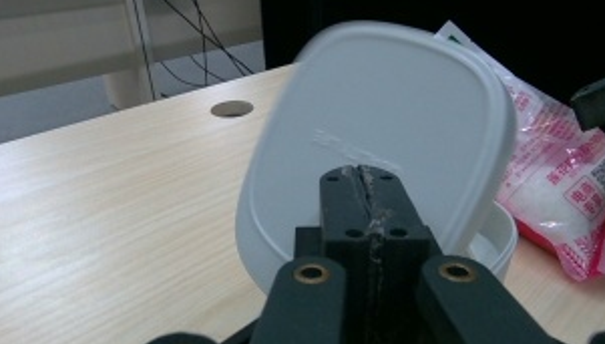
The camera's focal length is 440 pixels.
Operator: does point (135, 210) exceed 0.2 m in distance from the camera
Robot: yes
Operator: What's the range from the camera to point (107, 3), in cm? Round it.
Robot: 144 cm
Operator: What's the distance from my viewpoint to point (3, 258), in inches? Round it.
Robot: 12 in
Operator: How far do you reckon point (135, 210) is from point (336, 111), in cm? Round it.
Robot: 24 cm
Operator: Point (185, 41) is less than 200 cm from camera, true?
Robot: yes
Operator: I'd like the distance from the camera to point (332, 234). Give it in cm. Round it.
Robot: 8 cm
